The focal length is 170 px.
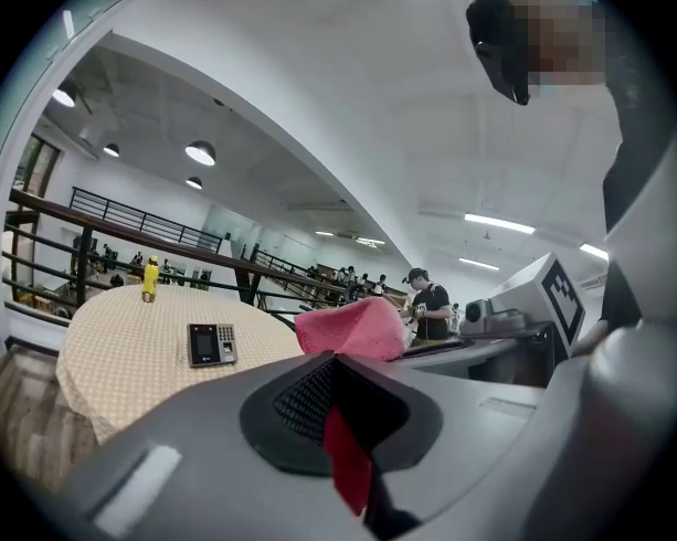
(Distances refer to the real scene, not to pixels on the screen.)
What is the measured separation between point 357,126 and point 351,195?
47.58 inches

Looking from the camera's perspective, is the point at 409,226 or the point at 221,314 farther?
the point at 409,226

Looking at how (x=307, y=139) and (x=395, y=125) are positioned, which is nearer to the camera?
(x=307, y=139)

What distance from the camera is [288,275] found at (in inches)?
73.07

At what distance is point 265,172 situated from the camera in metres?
5.542

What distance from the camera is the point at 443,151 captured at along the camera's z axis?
2.597 metres

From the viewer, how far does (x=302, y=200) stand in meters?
7.170

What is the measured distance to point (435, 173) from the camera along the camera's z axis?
3258mm

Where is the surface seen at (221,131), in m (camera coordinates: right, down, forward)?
(-3.479, -4.193, 3.442)

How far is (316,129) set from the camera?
5.299 ft

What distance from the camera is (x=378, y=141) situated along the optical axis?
2.604 metres

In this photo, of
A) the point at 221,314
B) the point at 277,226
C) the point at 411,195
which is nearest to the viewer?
the point at 221,314

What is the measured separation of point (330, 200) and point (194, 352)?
6.704m

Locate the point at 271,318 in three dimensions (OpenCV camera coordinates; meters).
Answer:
(-0.455, 0.327, 1.051)

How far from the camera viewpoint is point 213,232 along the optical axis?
649.6 cm

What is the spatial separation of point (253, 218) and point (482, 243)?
997.3 cm

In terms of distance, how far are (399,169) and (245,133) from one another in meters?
4.309
